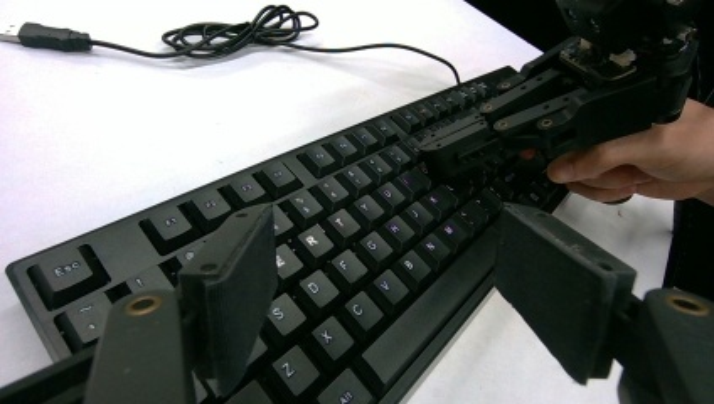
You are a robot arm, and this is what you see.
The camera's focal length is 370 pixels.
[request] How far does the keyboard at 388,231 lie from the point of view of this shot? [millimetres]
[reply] Relative to the camera, the keyboard at 388,231 sits at a depth of 190 mm.
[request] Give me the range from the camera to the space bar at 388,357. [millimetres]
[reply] Looking through the camera, the space bar at 388,357 is about 150 mm away.
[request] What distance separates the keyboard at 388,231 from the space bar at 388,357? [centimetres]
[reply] The 3D distance between the keyboard at 388,231 and the space bar at 388,357 comes to 6.3 cm.
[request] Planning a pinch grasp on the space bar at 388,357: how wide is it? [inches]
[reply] Side to side, the width of the space bar at 388,357 is about 0.7 in.
